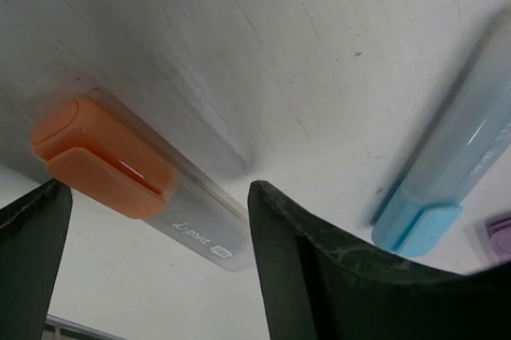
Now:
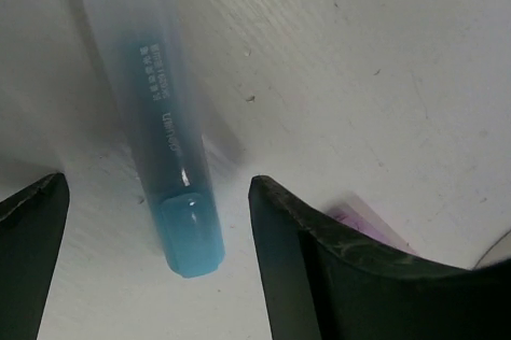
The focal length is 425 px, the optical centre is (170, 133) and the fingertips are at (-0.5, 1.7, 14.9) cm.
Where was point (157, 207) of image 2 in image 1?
[416, 210]
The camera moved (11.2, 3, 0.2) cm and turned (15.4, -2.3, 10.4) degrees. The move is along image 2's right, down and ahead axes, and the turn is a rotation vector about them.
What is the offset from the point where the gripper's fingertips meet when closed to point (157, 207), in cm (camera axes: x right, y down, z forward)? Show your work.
Match in image 1: (416, 210)
Lens distortion: small
Without the rotation = (416, 210) rotated by (-15.4, 2.3, -10.4) degrees = (481, 286)
Disparity in x = 481 − 157 = 324 px
Pixels from centre = 481 − 170 = 311 px
Depth = (focal length × move right − pixels from centre × move ahead) ÷ disparity = (425 × 11.2 − 311 × 0.2) ÷ 324 = (4760 − 62.2) ÷ 324 = 4697.8 ÷ 324 = 14.5 cm
Right of the camera = (x − centre x) × depth ÷ focal length = (157 − 170) × 14.5 ÷ 425 = -0.4 cm
Down from the camera = (y − centre y) × depth ÷ focal length = (207 − 133) × 14.5 ÷ 425 = 2.5 cm
From the fingertips = (right, down, depth) − fingertips = (-0.4, 2.5, 14.5) − (-0.5, 1.7, 14.9) = (0.1, 0.8, -0.4) cm
If I closed now, would that point be between the fingertips? yes
